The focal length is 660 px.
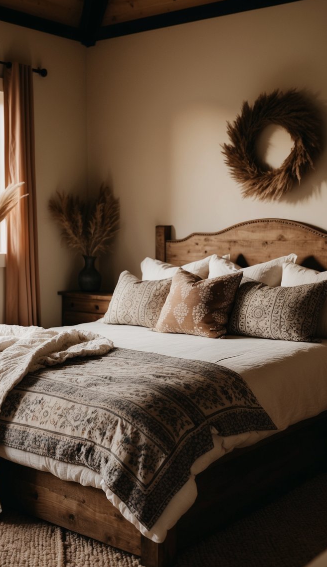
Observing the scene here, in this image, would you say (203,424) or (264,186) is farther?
(264,186)

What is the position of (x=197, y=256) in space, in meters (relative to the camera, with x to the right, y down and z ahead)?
(0.24, -0.19, 4.66)

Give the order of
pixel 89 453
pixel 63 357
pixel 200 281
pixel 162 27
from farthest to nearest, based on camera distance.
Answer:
pixel 162 27, pixel 200 281, pixel 63 357, pixel 89 453

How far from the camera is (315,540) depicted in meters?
2.60

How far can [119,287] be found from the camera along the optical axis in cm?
429

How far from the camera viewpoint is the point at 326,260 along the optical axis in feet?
13.2

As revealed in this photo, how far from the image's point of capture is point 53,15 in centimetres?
485

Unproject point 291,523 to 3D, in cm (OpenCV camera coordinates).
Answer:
(54, 101, 276)

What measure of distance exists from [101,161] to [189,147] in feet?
2.84

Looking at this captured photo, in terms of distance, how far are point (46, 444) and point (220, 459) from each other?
68 centimetres

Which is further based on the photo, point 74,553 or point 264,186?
point 264,186

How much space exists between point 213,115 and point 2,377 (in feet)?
8.41

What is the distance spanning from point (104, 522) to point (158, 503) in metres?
0.33

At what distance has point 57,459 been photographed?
2487 millimetres

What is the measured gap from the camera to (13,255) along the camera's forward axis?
4.61m

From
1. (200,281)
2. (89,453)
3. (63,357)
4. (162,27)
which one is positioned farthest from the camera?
(162,27)

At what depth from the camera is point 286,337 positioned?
11.4ft

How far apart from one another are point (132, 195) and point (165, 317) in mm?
1591

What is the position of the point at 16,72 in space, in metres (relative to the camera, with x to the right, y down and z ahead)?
(-1.01, -1.45, 4.54)

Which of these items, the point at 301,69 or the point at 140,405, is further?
the point at 301,69

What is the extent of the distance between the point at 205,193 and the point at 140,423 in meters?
2.59

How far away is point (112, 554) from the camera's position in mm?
2460

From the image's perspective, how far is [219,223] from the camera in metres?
4.60
